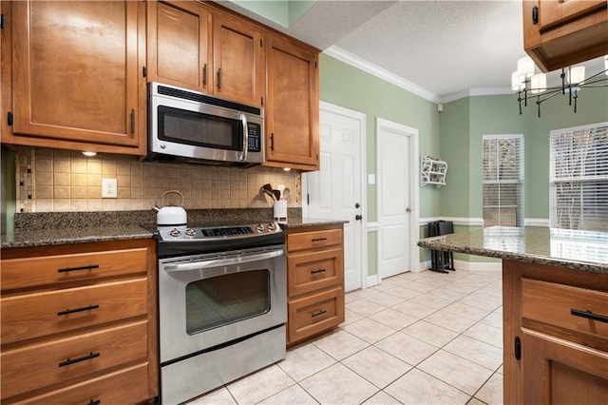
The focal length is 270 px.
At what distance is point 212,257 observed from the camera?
5.10ft

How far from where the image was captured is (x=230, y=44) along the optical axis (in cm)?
198

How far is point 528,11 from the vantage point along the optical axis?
1088 mm

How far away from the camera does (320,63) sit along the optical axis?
3.00m

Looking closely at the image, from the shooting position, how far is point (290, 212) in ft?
8.82

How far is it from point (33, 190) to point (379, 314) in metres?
2.78

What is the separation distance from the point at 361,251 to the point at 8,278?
2966mm

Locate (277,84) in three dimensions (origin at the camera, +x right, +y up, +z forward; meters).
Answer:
(-0.21, 0.96, 2.24)

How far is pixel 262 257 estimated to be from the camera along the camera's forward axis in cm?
176

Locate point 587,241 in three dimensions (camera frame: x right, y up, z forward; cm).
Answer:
(114, -16, 110)

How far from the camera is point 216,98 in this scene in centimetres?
186

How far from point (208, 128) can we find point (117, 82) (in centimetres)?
55

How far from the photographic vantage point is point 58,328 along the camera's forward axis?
1.20 metres

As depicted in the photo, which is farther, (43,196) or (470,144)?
(470,144)

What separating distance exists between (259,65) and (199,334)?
1902 millimetres

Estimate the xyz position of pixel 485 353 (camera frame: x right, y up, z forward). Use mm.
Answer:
(1311, -1085, 1981)

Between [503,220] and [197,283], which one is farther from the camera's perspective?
[503,220]

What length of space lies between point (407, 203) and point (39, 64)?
4092mm

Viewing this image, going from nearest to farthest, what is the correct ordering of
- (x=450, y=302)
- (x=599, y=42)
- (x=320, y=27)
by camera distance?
(x=599, y=42)
(x=320, y=27)
(x=450, y=302)

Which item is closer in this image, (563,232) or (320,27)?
(563,232)

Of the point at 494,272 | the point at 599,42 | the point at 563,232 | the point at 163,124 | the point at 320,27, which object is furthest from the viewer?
the point at 494,272

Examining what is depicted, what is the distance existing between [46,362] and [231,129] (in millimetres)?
1536

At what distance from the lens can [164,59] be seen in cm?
174
